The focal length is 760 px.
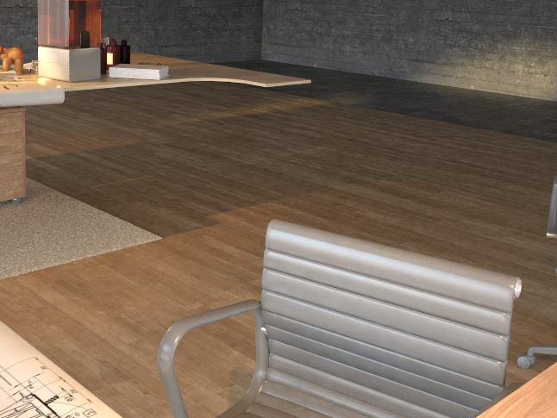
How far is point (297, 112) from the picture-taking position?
305 inches

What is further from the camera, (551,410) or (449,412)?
(449,412)

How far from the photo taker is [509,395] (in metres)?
1.16

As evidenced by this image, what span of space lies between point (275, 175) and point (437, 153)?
1.56 m

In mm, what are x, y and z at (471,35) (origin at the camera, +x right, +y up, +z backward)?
(2690, 2400, -10409)

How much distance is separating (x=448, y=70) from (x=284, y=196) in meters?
6.75

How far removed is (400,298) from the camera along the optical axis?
4.49ft

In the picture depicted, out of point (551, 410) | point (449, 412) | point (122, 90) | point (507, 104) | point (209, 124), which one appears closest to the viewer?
point (551, 410)

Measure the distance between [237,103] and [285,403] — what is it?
6758 millimetres

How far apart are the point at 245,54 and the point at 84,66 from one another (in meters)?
9.28

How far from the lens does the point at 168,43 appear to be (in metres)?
12.0

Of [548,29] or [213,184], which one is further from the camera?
[548,29]

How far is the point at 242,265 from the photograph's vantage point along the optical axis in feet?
12.0

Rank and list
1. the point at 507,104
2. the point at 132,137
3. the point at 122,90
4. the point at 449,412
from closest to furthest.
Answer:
the point at 449,412 → the point at 132,137 → the point at 122,90 → the point at 507,104

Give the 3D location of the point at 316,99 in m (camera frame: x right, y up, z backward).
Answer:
(0.43, 1.25, -8.63)

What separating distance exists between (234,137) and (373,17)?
5916mm

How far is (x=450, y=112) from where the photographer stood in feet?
28.2

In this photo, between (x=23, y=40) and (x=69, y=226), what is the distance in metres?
7.10

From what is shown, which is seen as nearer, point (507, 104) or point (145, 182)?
point (145, 182)

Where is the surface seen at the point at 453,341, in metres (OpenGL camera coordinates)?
(0.29, -0.22, -1.33)

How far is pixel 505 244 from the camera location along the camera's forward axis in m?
4.08

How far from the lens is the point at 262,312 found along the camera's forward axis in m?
1.55

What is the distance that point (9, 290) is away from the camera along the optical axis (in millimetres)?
3272
